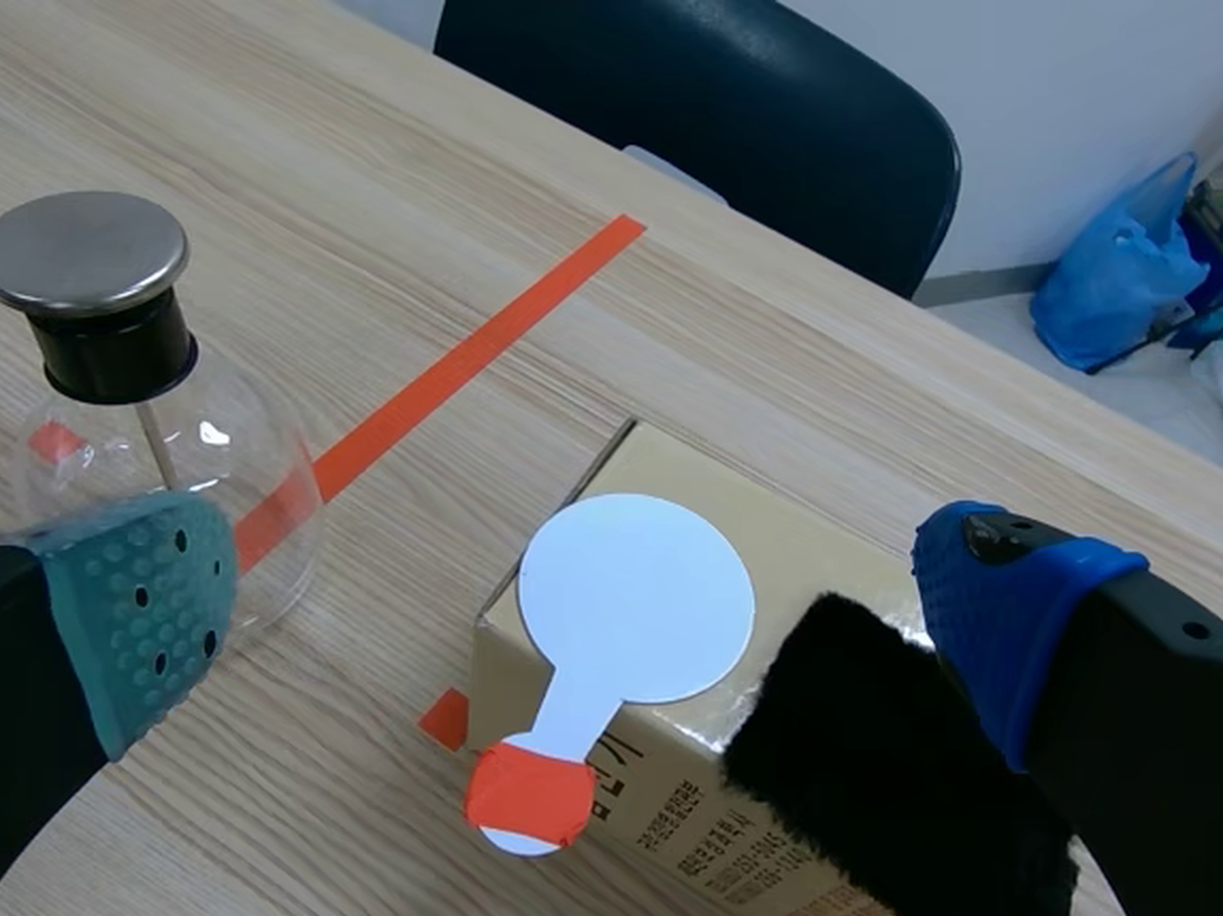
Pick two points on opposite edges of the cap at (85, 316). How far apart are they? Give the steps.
True span ≈ 6.1 cm
Edge pixels: (77, 192), (91, 400)
Apparent span = √((91 − 77)² + (400 − 192)²) = 208 px
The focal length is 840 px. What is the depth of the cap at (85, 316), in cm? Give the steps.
Depth = focal length × true span ÷ apparent span = 840 × 6.1 ÷ 208 = 24.6 cm
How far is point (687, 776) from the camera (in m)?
0.239
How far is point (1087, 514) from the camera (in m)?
0.463
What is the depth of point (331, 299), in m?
0.452
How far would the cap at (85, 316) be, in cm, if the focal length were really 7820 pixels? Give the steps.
Depth = focal length × true span ÷ apparent span = 7820 × 6.1 ÷ 208 = 229.3 cm
